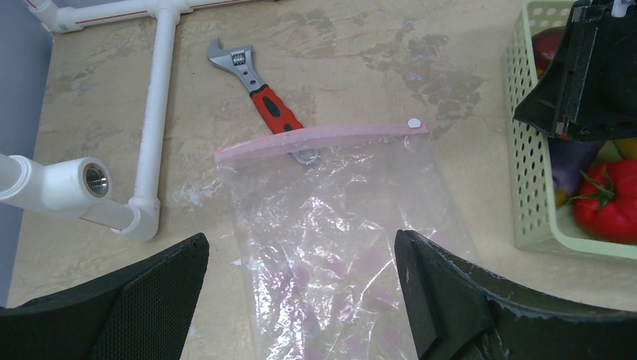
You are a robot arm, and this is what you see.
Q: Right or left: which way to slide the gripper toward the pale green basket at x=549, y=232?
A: Right
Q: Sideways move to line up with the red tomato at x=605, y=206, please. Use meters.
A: 0.273 m right
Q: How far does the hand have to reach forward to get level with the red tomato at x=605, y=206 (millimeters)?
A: 101 mm
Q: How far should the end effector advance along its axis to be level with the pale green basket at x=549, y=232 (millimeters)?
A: 70 mm
